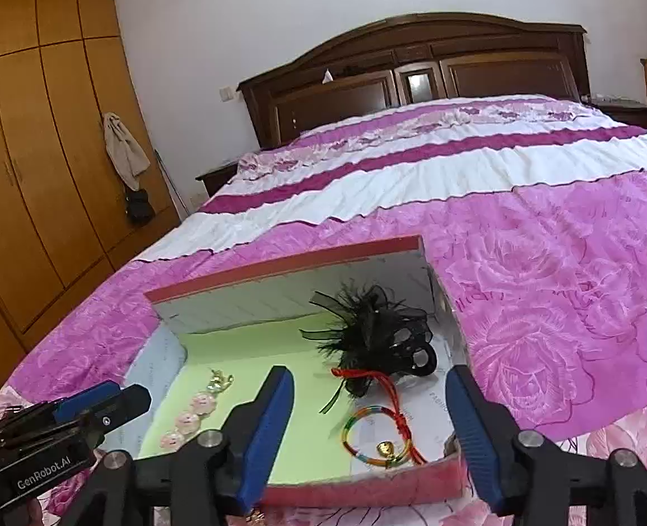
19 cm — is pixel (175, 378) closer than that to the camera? No.
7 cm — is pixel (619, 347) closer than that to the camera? No.
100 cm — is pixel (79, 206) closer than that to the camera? No.
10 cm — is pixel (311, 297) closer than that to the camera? No.
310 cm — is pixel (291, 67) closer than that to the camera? Yes.
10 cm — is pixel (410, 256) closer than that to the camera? No.
